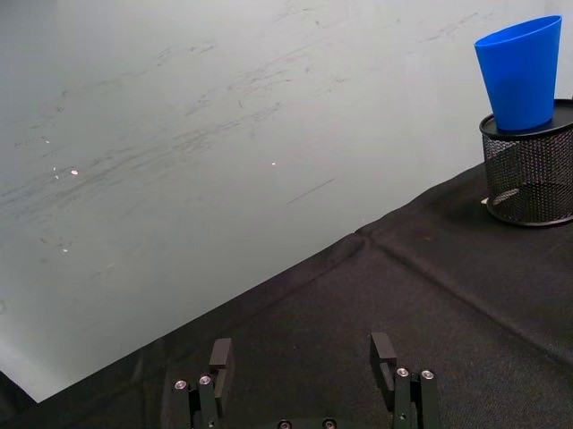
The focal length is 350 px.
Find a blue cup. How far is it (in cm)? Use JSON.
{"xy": [521, 72], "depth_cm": 29.0}
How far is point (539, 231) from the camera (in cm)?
33.1
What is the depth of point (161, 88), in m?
0.584
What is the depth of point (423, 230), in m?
0.397
